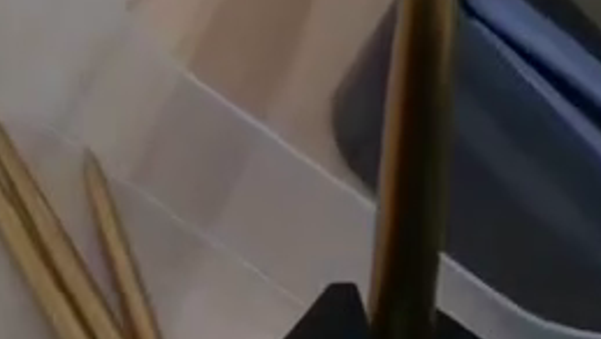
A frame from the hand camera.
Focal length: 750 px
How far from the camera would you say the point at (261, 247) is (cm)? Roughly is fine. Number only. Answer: 21
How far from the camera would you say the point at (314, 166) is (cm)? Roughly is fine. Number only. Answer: 22
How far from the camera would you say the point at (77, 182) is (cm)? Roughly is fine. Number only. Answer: 19
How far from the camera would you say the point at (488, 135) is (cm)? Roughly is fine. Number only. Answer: 24
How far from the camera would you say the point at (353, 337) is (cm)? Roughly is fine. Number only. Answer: 8
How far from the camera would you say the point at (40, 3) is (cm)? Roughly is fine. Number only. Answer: 21
